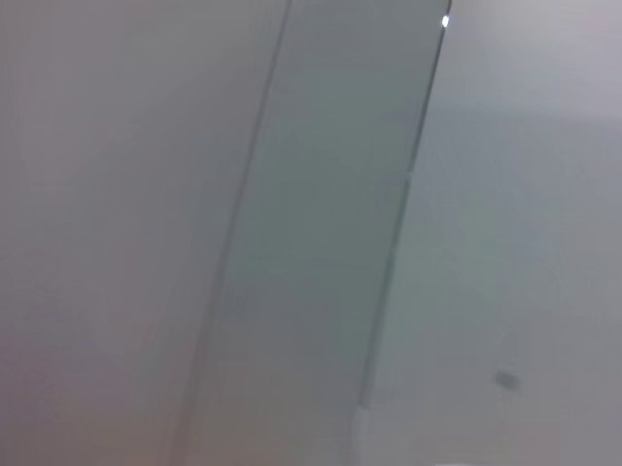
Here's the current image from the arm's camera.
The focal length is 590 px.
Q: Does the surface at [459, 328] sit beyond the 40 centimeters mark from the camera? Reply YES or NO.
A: YES
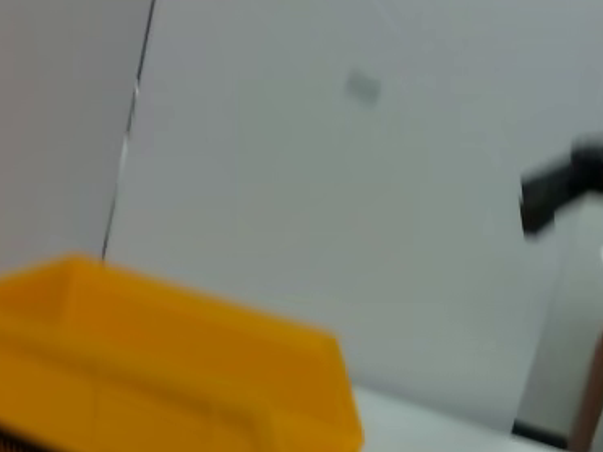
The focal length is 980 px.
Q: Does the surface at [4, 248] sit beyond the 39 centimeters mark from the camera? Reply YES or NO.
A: YES
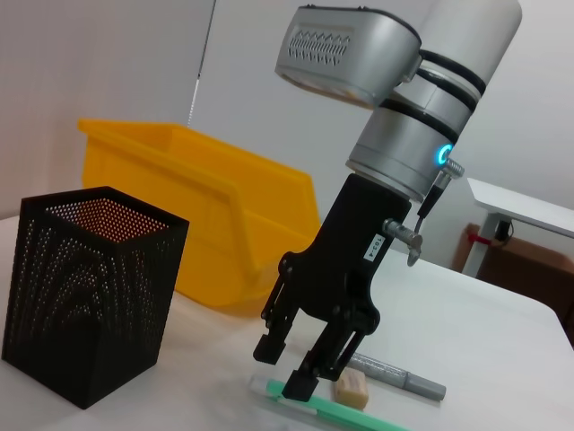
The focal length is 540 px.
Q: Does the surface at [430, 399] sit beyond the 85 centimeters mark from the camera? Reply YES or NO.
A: NO
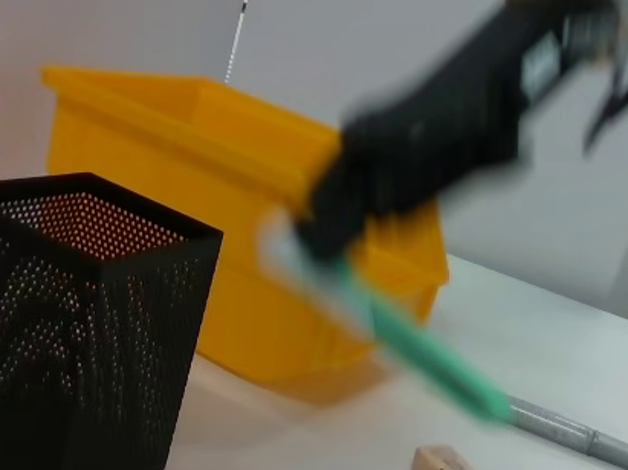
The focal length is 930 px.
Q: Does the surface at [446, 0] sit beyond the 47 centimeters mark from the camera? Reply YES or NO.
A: YES
